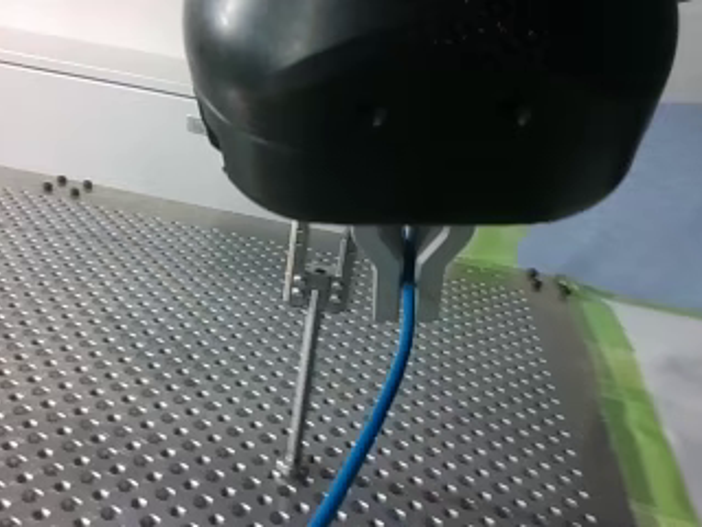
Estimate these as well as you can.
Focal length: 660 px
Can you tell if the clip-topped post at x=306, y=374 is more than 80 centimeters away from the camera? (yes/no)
No
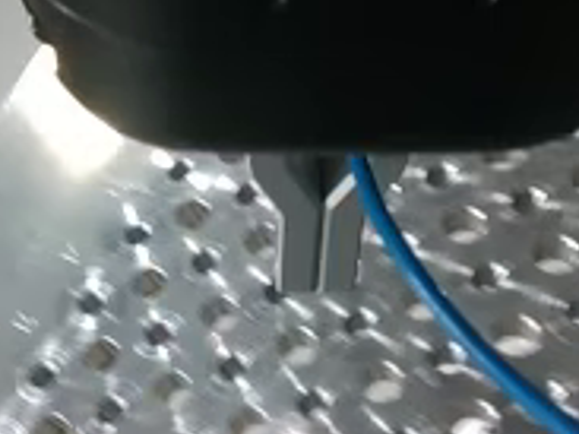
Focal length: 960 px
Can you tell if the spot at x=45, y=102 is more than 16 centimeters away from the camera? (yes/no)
Yes
